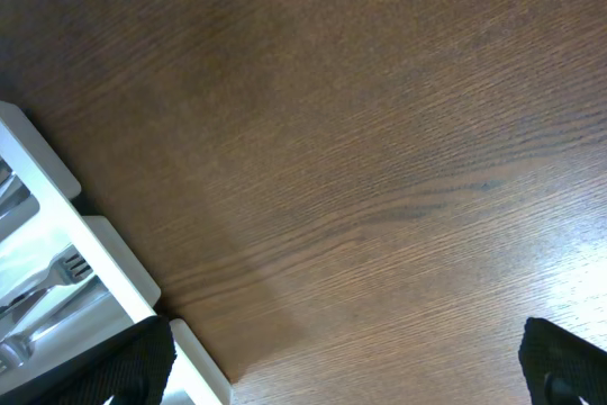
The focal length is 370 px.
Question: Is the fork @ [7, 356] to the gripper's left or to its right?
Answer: left

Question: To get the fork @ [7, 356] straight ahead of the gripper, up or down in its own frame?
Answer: down

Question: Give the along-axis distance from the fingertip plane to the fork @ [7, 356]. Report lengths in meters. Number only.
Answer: 0.170

